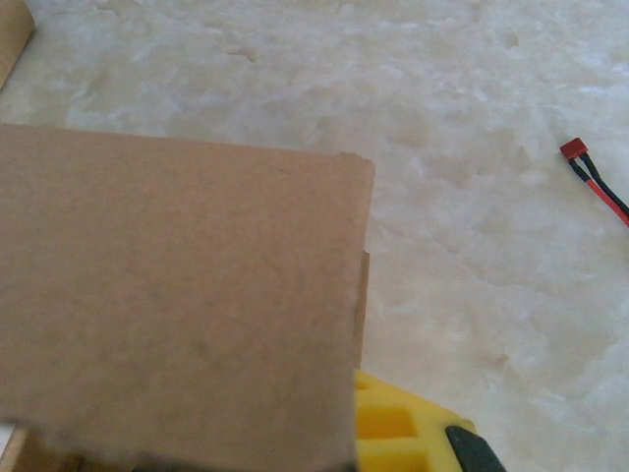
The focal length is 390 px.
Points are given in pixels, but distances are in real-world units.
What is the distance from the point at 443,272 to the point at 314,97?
172 mm

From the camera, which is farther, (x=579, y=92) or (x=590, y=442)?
(x=579, y=92)

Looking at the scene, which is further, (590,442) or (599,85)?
(599,85)

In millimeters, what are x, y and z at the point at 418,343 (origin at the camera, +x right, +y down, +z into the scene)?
(63, 63, 235)

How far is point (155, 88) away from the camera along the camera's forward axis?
0.331m

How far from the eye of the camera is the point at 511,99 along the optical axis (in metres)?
0.295

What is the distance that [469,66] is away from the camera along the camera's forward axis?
311mm

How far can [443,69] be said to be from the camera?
31.2 centimetres

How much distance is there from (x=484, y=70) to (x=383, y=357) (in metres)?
0.239

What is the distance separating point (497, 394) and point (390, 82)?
0.239 meters

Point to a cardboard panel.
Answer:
[177, 295]

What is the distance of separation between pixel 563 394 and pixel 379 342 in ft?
0.350

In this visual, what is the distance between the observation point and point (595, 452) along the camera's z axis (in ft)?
0.676

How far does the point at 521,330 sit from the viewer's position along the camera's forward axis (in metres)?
0.232

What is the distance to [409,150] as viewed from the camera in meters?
0.286

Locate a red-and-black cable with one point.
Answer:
(596, 183)

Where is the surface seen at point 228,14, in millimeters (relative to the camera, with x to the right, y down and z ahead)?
(-81, -211, 358)

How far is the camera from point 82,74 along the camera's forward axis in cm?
34.6

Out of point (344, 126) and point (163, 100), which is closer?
point (344, 126)
